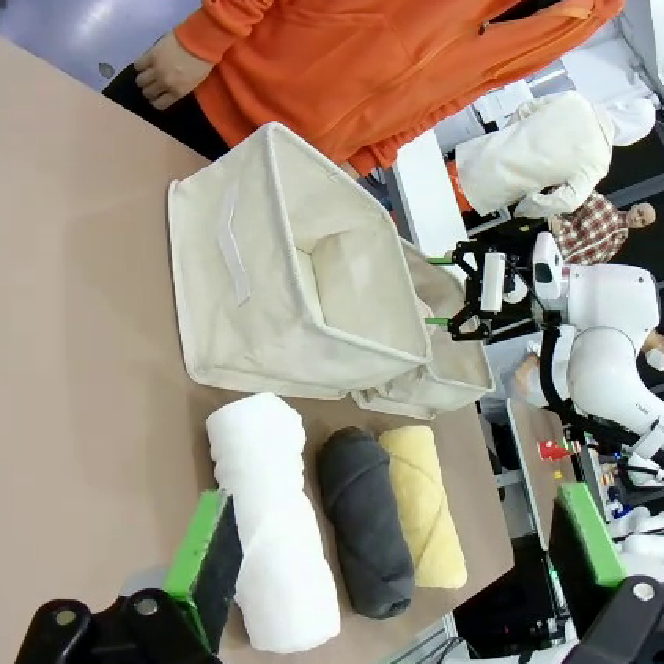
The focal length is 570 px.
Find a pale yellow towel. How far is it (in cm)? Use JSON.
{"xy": [424, 501], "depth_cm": 72.0}
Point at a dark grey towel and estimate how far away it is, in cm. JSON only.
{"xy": [365, 518], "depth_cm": 58.2}
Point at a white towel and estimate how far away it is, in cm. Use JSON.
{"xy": [271, 531], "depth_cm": 43.0}
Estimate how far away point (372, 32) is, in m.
0.630
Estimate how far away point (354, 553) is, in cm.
58.0
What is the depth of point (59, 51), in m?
1.405
